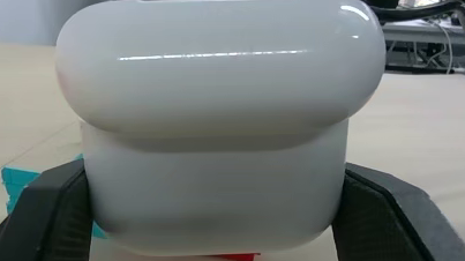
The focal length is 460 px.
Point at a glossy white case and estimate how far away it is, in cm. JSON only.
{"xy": [216, 104], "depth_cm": 7.3}
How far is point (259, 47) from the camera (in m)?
0.073
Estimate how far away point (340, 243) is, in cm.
9.3
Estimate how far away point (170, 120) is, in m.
0.075
